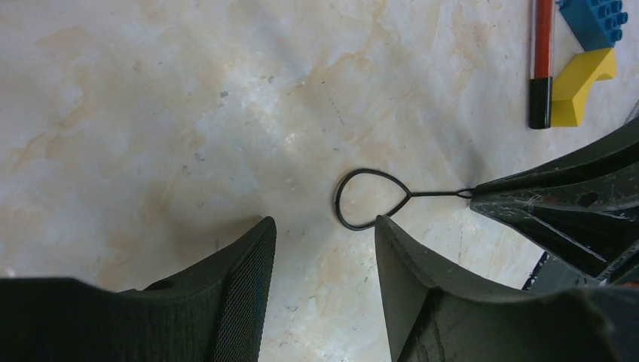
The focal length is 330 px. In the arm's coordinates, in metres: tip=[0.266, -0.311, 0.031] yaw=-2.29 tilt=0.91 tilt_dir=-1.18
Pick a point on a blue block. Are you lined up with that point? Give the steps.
Blue block: pixel (595, 18)
Spot straight below the gripper: (308, 217)
Error right in the image ~ 0.247 m
Error up in the image ~ 0.140 m
Image right, in the arm's axes = (cos(yaw), sin(yaw)) = (cos(-2.29), sin(-2.29)) = (-0.659, -0.752)
Image up, in the arm's axes = (-sin(yaw), cos(yaw)) = (0.752, -0.659)
Move = error right * image right + error up * image up = 0.247 * (-0.659, -0.752) + 0.140 * (0.752, -0.659) = (-0.057, -0.278) m
Target = tip + move = (0.266, -0.311) + (-0.057, -0.278) = (0.209, -0.589) m
Length of the move = sqrt((-0.057)**2 + (-0.278)**2) = 0.284 m
Lined up (within 0.02 m)? 0.284 >= 0.02, so no
